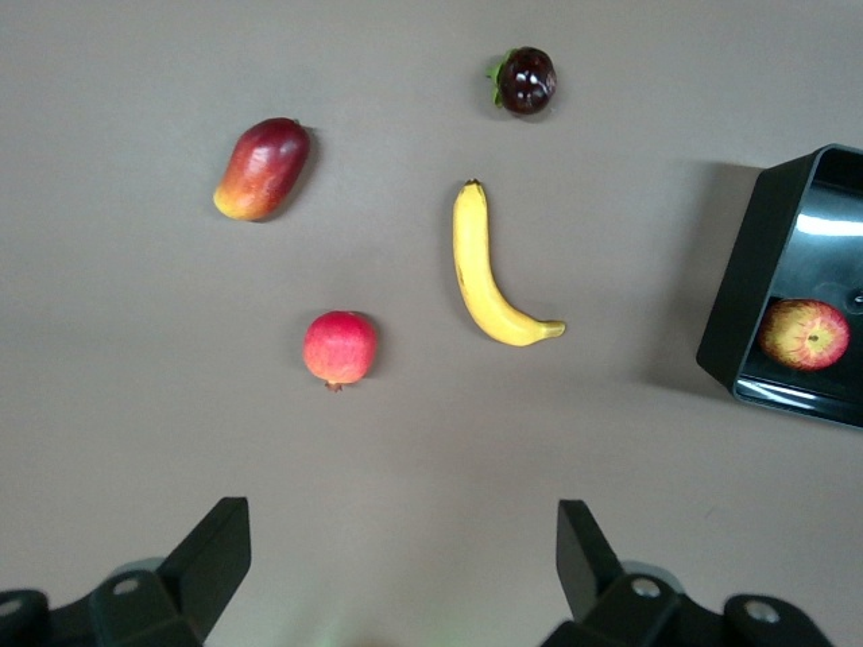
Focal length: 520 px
If the banana should be pushed toward the apple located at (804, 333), do the fingers go on its right or left side in the camera image?
=> Left.
From the camera's view, the apple is on which side of the elongated red-orange fruit located at (271, 154): left or right?
=> Right.
Rotating the picture 90 degrees counterclockwise, which would sit farther right, the elongated red-orange fruit located at (271, 154) or the apple?
=> The apple.
A cursor meant for the banana was placed on the elongated red-orange fruit located at (271, 154) by mistake. Which direction, as seen in this photo, corrects it: left or right?
=> Right.
